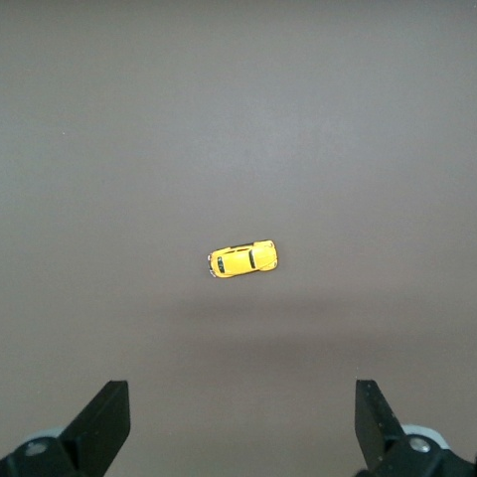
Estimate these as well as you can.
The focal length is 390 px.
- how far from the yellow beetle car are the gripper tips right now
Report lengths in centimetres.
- Close to 43.5 cm.
